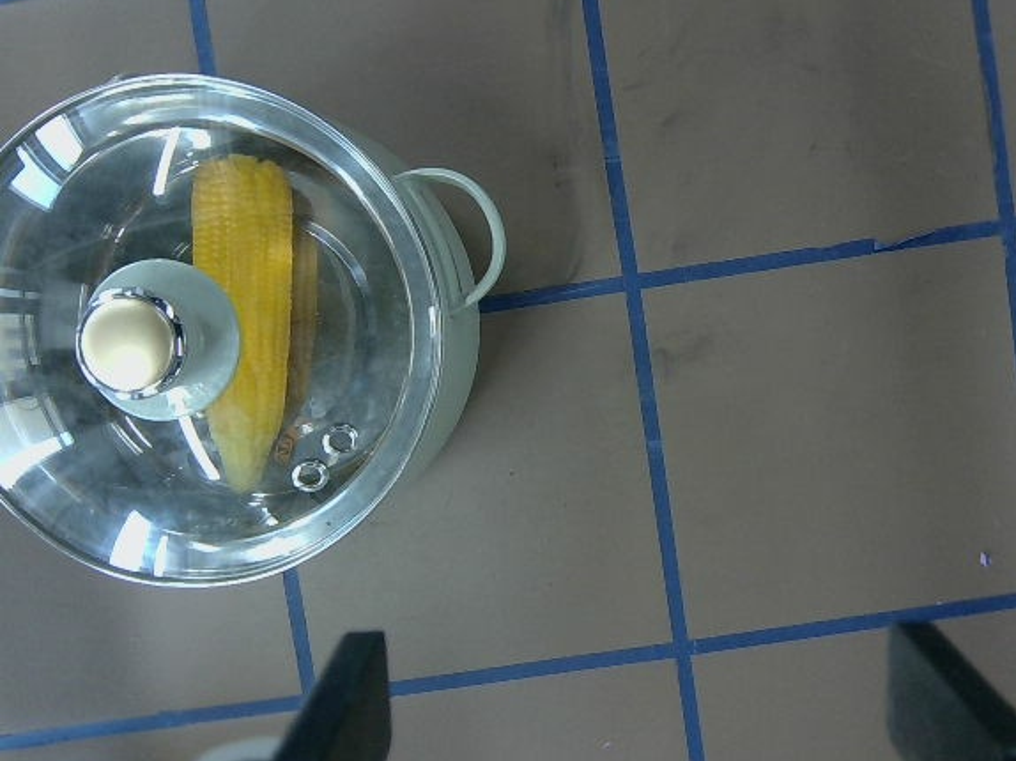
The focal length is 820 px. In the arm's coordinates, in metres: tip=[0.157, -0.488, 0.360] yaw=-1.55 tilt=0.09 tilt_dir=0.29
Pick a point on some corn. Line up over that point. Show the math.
Corn: at (241, 193)
Where the gripper would land: (605, 426)
Offset right in the image ≈ -0.186 m
Offset up in the image ≈ 0.133 m
Image right, in the arm's axes = (cos(yaw), sin(yaw)) = (cos(-1.55), sin(-1.55)) = (0.021, -1.000)
Image up, in the arm's axes = (-sin(yaw), cos(yaw)) = (1.000, 0.021)
Move = offset right * image right + offset up * image up = -0.186 * (0.021, -1.000) + 0.133 * (1.000, 0.021) = (0.129, 0.189) m
New position = tip + move = (0.157, -0.488) + (0.129, 0.189) = (0.286, -0.299) m
Distance to move = sqrt(0.129^2 + 0.189^2) = 0.229 m
Lined up before moving (within 0.02 m)? 0.229 >= 0.02, so no
